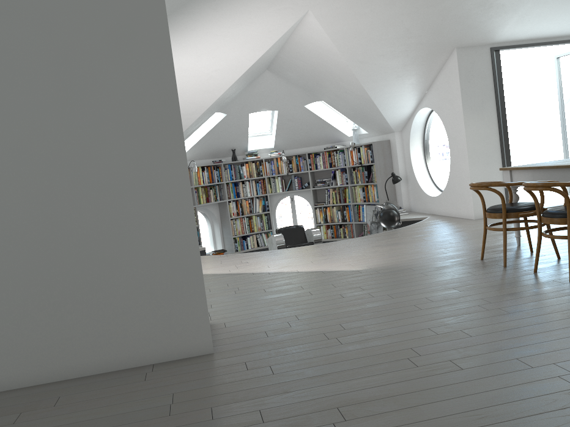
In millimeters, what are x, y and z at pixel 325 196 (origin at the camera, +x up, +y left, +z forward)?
(371, -878, 11719)

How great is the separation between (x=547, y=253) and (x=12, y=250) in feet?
14.3

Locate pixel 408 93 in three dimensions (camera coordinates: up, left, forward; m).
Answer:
(1.91, -1.96, 8.59)

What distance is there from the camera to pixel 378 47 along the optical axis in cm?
725

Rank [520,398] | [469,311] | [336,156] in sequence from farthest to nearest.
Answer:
[336,156] → [469,311] → [520,398]

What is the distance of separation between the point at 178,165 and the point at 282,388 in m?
1.42

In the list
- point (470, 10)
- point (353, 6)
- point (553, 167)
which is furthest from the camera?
point (470, 10)

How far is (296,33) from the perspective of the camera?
7.22 metres

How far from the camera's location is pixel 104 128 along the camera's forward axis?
315 cm

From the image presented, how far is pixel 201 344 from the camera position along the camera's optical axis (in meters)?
3.32

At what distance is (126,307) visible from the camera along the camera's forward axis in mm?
3228

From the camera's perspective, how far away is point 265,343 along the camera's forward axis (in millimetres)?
3396

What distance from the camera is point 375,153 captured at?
10.1 m

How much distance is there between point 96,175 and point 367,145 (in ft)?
26.1

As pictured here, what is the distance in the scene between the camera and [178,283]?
3276 mm

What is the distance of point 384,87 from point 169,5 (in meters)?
3.74

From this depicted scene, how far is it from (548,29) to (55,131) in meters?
7.11

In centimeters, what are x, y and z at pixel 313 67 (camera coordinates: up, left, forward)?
(225, -44, 830)

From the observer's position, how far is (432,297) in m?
3.96

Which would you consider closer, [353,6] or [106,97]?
[106,97]

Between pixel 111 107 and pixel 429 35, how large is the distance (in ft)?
17.4

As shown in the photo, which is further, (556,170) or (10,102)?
(556,170)

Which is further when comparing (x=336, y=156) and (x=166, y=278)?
(x=336, y=156)
